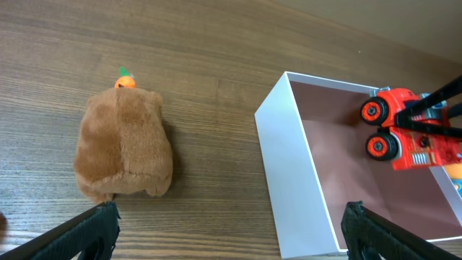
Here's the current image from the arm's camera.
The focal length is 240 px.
Query: Along the tool's pointing axis, how far past the tip is the plush near <123, 144> (inches)? Number only.
Result: 3.3
Query: Along the tool's pointing axis, how far past the tip is the box near <296, 180> (inches)? Number only.
Result: 4.7
Query: L/R offset to the box near <296, 180> from the tips (inches)? Number only. Use signs: + is left.
Result: -2.6
Query: Looking at the image, how far left or right of the fingertips is the plush near <123, 144> (inches)? Number only. Count left as positive.
Result: +3.2
